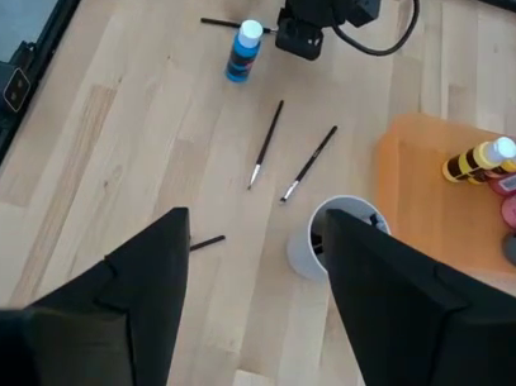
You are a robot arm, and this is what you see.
Does the cup lie left or right of the jaws? Use a full sentence.
Relative to the end effector, the cup falls on the right.
What vertical correction in the tool frame aligns the tool tip with the cup? Measure in cm. Use a full sentence.
The TCP, moving up or down in the tool frame to center on the cup, needs to go 19.2 cm down.
What's the approach-axis offset to the cup from the fingertips? Measure in cm. Use a full sentence.
Counting only the direction the gripper points, the cup is ahead of the jaw tips by 26.0 cm.
